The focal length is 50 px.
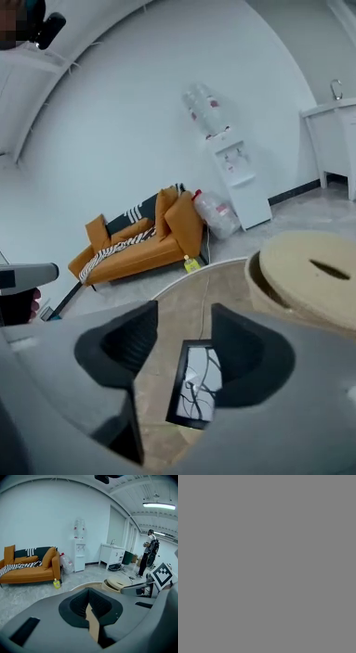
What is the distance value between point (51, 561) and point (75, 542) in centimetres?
65.7

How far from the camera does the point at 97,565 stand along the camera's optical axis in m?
2.045

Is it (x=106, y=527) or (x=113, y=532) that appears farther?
(x=113, y=532)

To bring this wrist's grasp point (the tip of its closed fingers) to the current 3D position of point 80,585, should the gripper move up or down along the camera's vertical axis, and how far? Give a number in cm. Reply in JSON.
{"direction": "down", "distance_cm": 13.9}

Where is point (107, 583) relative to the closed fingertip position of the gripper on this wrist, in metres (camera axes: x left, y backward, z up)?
(-0.131, -0.263, -0.100)

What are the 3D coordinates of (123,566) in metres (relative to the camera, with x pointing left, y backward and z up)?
(-1.284, -1.791, -0.106)

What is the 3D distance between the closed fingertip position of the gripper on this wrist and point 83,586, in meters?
0.367

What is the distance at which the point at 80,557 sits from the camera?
1323mm

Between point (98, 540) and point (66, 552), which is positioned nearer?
point (66, 552)

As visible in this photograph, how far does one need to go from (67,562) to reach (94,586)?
0.960 metres

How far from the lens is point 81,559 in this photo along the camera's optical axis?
1.362 meters

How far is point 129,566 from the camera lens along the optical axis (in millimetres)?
2334

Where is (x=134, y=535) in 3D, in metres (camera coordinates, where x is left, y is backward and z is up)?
(-3.648, -3.093, 2.240)

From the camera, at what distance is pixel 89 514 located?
3.920 ft

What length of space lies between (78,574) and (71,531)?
1.171 m

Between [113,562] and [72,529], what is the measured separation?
1.733 metres

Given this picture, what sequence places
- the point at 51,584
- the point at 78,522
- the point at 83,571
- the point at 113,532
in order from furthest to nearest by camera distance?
the point at 113,532
the point at 83,571
the point at 78,522
the point at 51,584

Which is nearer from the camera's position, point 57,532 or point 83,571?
point 57,532

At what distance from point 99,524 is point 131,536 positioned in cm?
322.5

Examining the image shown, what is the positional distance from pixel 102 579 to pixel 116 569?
0.834 meters

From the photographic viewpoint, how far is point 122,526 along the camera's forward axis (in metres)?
2.220

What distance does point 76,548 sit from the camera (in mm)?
1181

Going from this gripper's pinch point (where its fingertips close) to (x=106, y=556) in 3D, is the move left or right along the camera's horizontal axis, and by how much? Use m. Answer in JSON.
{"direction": "right", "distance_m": 0.604}

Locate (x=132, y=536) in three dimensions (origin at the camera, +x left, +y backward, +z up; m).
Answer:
(-3.218, -2.877, 1.990)

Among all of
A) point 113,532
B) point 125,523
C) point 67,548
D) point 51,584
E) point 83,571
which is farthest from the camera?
point 125,523

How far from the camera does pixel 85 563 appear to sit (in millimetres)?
1838

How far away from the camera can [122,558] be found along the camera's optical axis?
2.091 metres
